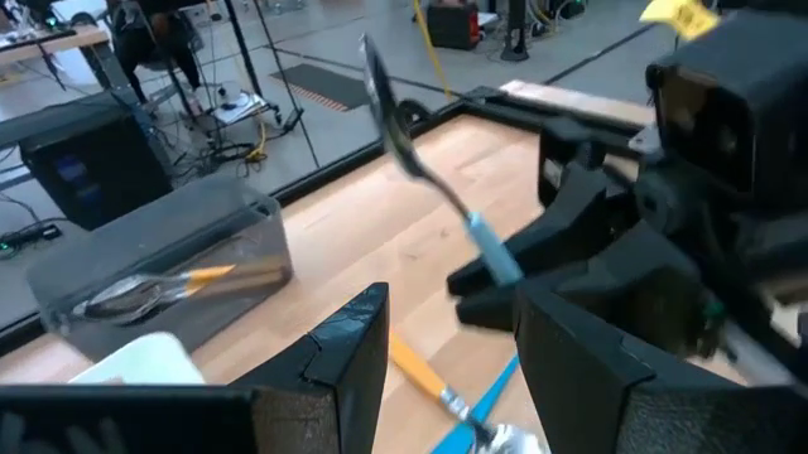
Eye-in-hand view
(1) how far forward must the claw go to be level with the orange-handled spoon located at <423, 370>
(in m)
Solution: 0.163 metres in the pointing direction.
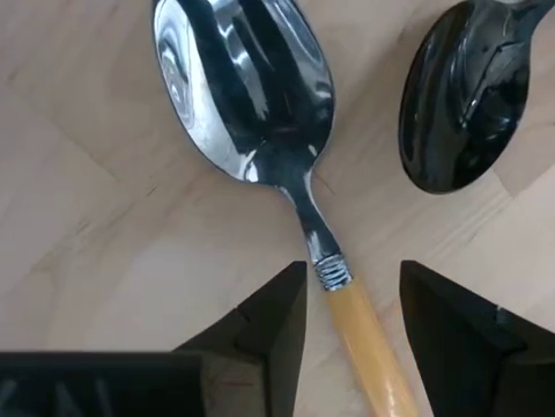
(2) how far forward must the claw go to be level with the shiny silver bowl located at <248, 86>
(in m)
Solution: 0.008 metres in the pointing direction.
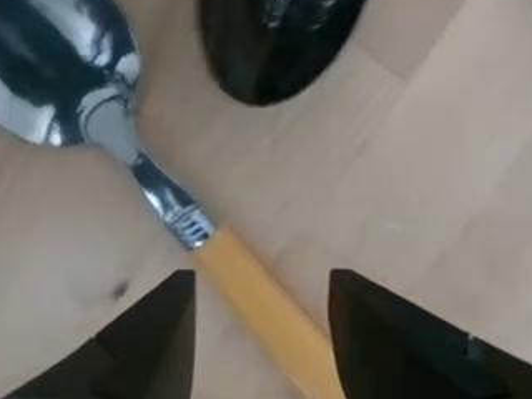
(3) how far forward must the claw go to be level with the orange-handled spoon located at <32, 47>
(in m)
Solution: 0.020 metres in the pointing direction.
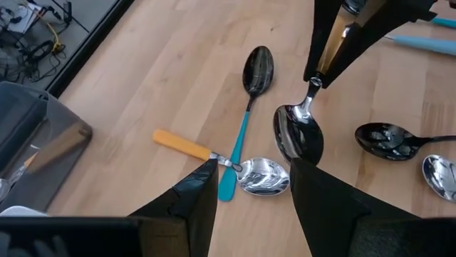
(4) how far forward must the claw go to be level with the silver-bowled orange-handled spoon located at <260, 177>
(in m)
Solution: 0.108 metres in the pointing direction.
